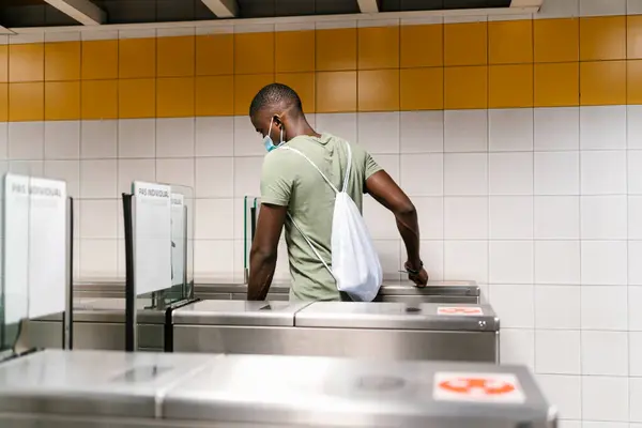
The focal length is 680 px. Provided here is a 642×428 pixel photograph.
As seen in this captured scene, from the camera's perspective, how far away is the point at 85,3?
3955 millimetres

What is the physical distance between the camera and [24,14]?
4.33m

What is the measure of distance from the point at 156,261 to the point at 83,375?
80 cm

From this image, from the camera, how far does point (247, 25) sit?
4105 mm

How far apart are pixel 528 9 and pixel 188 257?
251cm

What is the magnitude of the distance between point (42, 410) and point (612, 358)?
134 inches

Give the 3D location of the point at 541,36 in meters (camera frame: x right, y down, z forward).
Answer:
(1.25, -1.00, 3.85)

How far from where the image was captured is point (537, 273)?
384 cm

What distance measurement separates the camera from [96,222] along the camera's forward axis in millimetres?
4242

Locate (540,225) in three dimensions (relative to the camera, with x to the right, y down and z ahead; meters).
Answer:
(1.24, 0.06, 3.84)

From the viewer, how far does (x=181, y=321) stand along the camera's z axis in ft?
6.53

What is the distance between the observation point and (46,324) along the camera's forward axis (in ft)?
4.95

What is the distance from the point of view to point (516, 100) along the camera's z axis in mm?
3867

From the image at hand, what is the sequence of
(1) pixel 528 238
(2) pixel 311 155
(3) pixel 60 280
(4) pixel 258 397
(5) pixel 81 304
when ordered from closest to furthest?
(4) pixel 258 397
(3) pixel 60 280
(5) pixel 81 304
(2) pixel 311 155
(1) pixel 528 238

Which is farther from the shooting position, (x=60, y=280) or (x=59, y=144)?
(x=59, y=144)

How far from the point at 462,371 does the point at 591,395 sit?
297 cm

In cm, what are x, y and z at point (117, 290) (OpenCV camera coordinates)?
(-97, 36, 324)

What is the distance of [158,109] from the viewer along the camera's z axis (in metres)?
4.20

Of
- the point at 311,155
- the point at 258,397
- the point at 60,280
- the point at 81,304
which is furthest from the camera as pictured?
the point at 311,155

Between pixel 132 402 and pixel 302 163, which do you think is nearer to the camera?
pixel 132 402

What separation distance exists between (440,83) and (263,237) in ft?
6.57

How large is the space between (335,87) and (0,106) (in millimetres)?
2179
